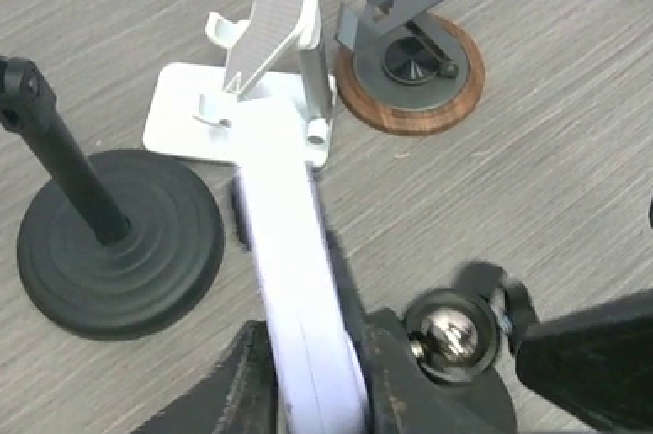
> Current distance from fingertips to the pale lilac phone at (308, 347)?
47 millimeters.
